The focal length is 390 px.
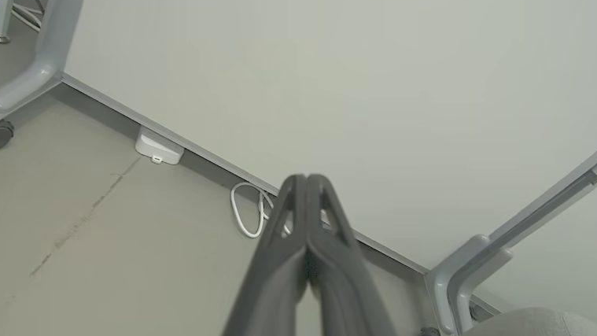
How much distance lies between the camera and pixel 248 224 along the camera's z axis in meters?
0.830

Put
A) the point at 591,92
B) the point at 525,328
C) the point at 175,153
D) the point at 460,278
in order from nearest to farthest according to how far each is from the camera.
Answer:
the point at 525,328 → the point at 591,92 → the point at 175,153 → the point at 460,278

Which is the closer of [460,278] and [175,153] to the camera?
[175,153]

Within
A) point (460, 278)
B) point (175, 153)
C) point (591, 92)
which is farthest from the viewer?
point (460, 278)

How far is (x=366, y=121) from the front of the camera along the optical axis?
728 millimetres

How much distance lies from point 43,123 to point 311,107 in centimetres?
49.8

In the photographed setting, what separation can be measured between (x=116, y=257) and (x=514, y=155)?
2.444 feet

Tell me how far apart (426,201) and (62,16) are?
2.538ft

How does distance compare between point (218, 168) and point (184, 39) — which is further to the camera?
point (218, 168)

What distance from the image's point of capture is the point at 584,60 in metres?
0.624

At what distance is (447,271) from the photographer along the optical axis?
92.7cm

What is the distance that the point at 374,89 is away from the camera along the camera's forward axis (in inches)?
27.23

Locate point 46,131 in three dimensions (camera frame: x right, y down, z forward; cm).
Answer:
(-46.0, -6.8, 71.8)

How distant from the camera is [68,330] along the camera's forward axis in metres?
0.516

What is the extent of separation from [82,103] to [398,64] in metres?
0.643

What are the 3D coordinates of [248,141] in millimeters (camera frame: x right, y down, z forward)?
(-99, -55, 777)

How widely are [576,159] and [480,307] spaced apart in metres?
0.481

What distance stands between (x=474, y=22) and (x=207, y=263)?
619 millimetres

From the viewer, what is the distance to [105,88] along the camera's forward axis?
2.434 feet

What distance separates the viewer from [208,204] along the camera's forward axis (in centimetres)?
80.8

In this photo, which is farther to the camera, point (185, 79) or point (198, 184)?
point (198, 184)

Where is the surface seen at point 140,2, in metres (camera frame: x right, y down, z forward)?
(-0.263, -0.277, 0.646)

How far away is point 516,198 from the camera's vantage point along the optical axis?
31.46 inches
